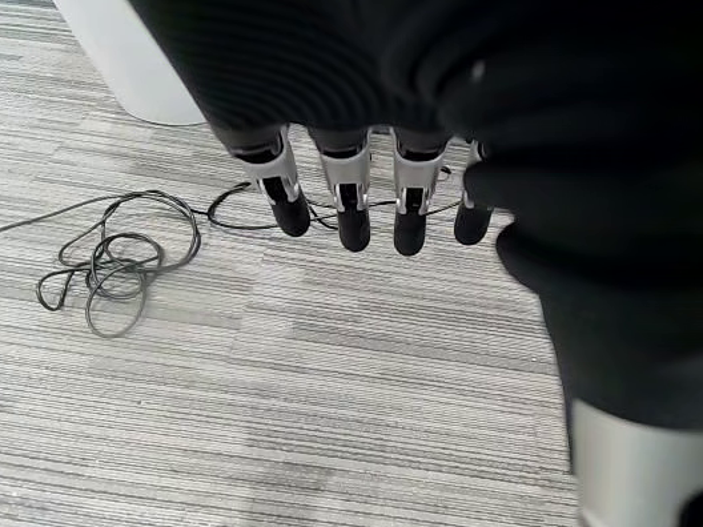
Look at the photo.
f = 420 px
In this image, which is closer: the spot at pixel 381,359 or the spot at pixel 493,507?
The spot at pixel 493,507 sits closer.
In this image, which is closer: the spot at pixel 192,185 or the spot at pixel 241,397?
The spot at pixel 241,397 sits closer.
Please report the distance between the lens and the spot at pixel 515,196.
Depth: 6.4 cm.
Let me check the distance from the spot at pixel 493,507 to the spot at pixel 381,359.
Looks like 24.4 cm.
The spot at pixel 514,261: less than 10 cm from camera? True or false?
true
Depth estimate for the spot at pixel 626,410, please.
The spot at pixel 626,410 sits about 5.8 cm away.
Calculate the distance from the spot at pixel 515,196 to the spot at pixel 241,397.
They're about 58.5 cm apart.
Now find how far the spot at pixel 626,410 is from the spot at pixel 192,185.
About 86.0 cm.
